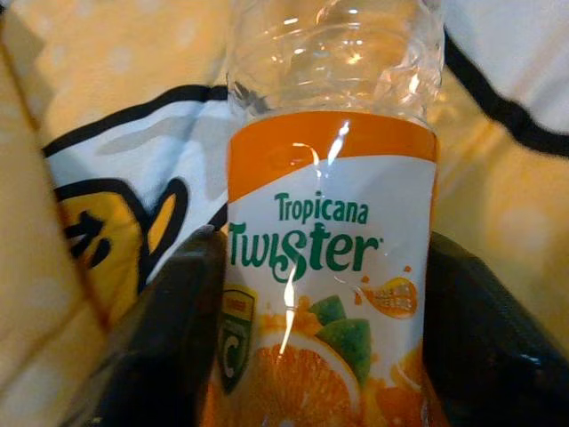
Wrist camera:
> i need the depth for the spot at 151,111
A rough figure will do. Reply in plain English.
Approximately 140 mm.
> Give me the direct distance from the spot at 503,318 to the spot at 151,111. A rough figure will do. Reply in plain English.
I get 132 mm.
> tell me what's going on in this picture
a clear plastic tropicana twister bottle with an orange and white label is seen up close, with dark blurry gripper fingers on either side of it. the label shows orange fruit and green leaves. behind it is yellow and white fabric with black cartoon-like lines.
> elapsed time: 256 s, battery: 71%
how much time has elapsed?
256 seconds have elapsed.
> As seen in the photo, which lies farther from the camera: the empty Tropicana Twister bottle near 333,223 or the spot at 449,74? Reply in plain English.
The spot at 449,74 lies farther out.
> Distance, the spot at 149,23 to the empty Tropicana Twister bottle near 333,223? A rough figure will do. Reply in plain English.
Around 131 mm.
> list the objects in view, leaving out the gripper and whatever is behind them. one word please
bottle
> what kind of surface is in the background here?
it's soft yellow and white fabric with thick black cartoon-style lines on it.
